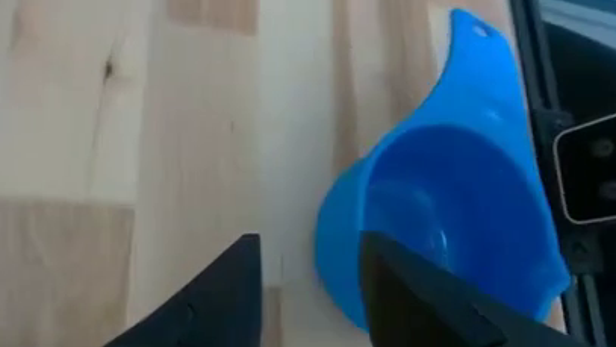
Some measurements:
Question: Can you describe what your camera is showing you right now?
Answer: I'm looking down at a wooden surface made of light and darker strips, with a bright blue plastic cup that has a handle and a pouring lip. My two dark gripper fingers reach in from the bottom, and one of them overlaps the cup. Some black equipment is partly visible along the right edge.

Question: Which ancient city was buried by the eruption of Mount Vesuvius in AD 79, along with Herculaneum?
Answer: Pompeii was buried by that eruption.

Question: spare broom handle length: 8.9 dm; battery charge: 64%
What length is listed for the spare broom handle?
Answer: The spare broom handle is listed as 8.9 dm long.

Question: Is the blue cup near [441, 225] nearer than 20 inches to the camera or not? Write 1 for yes and 0 for no.
Answer: 1

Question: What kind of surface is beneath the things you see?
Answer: It's a wooden surface with light and darker brown strips.

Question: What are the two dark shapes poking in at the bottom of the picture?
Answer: They look like the fingers of my gripper.

